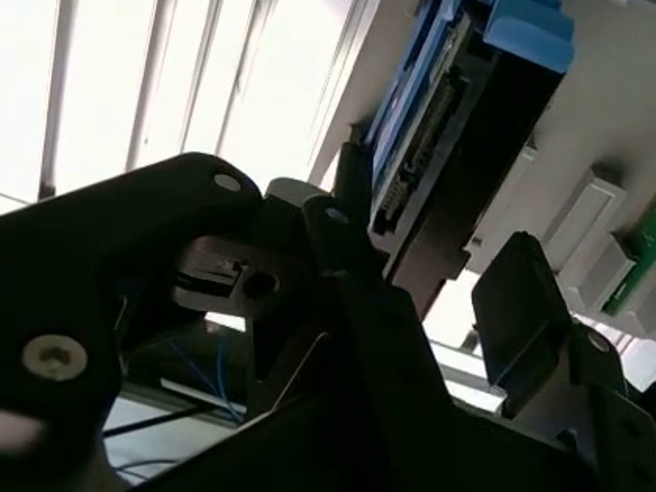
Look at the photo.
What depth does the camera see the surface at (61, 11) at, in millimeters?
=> 286 mm
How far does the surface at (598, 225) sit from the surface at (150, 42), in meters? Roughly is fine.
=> 0.22 m
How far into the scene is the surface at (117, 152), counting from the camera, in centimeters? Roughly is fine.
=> 32 cm
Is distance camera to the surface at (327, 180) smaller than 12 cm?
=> Nope
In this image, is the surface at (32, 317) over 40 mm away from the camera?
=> Yep
